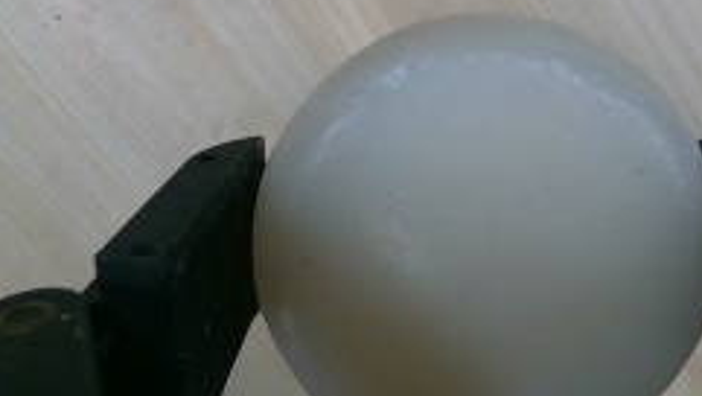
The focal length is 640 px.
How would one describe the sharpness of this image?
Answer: The image is somewhat soft, with little fine detail visible.
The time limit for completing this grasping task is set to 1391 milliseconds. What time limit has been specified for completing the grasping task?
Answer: The specified time limit is 1391 milliseconds.
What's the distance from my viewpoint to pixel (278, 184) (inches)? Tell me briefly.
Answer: 3.4 inches, roughly.
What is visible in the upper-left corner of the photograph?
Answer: A pale, wood-grained surface
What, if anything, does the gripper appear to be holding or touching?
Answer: The gripper appears to be touching a large, off-white, rounded object.
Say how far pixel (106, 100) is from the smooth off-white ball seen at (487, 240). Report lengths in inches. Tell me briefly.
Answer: Best guess: 6.5 inches.
